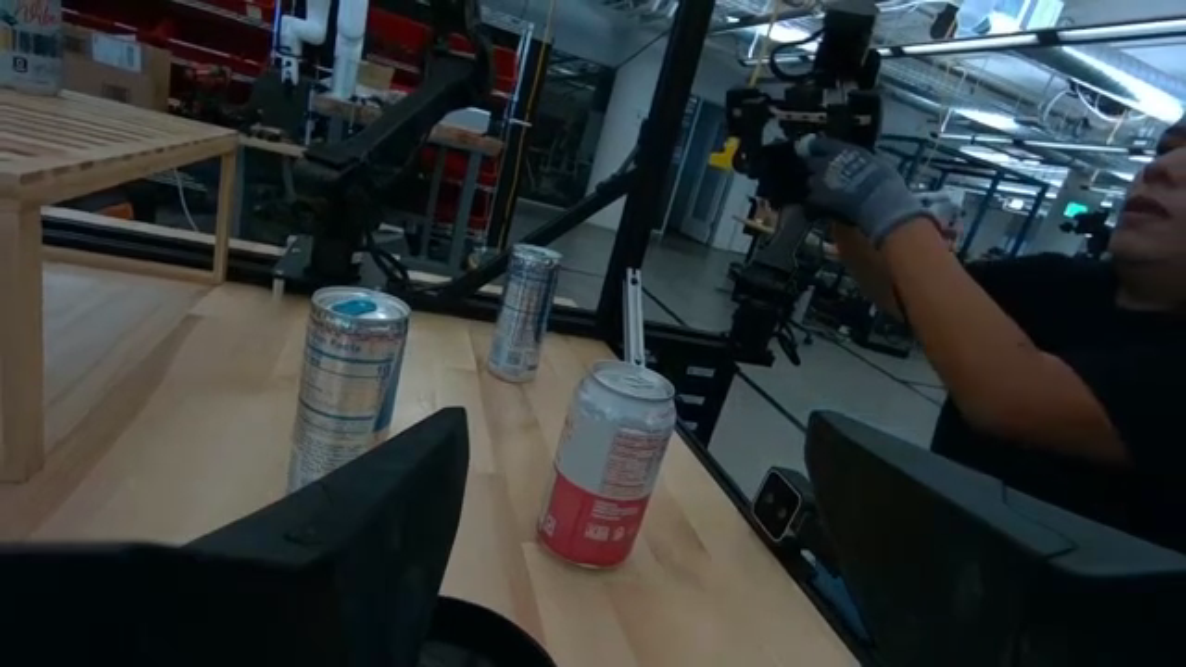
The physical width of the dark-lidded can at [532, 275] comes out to 0.047 m.
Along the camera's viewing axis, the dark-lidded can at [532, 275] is 0.600 m out.
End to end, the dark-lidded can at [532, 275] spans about 0.142 m.
